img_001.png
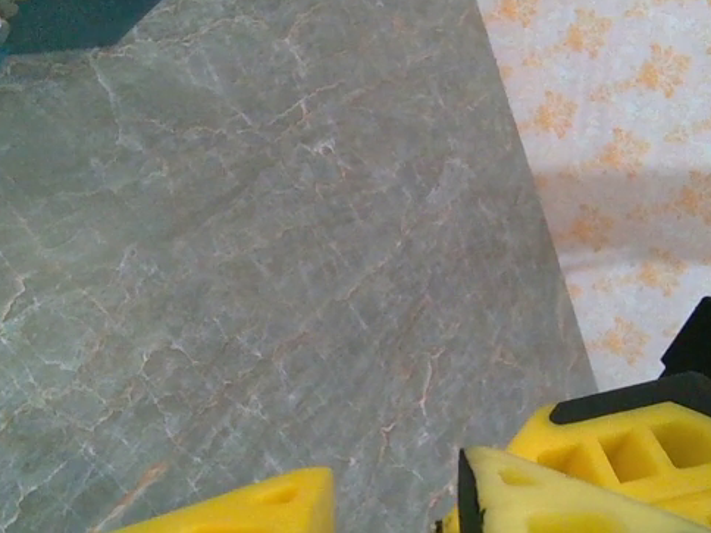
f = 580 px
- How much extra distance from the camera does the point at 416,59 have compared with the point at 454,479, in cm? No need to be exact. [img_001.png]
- 10cm.
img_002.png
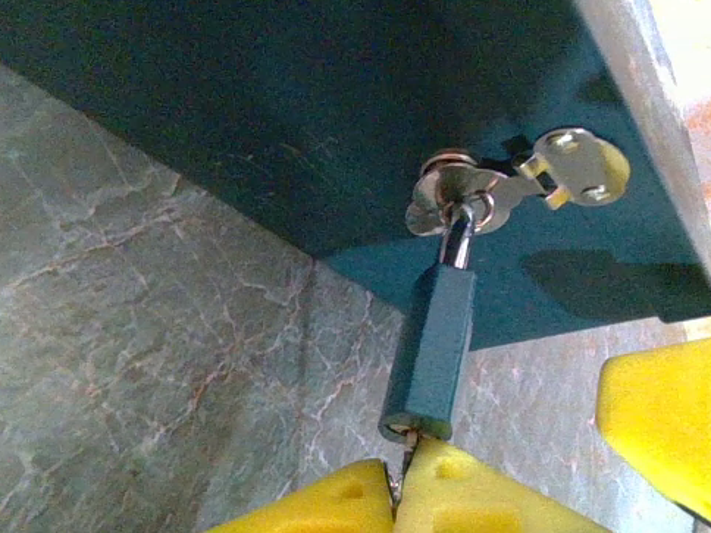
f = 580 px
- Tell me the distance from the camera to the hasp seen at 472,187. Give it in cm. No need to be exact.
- 10cm.
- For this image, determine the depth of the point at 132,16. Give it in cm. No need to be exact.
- 8cm.
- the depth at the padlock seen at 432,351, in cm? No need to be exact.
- 8cm.
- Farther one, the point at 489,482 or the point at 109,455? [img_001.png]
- The point at 109,455.
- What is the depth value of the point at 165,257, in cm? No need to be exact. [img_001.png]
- 28cm.
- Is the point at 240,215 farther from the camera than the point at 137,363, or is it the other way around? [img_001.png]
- The point at 240,215.
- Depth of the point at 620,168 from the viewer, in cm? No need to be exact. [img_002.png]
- 9cm.
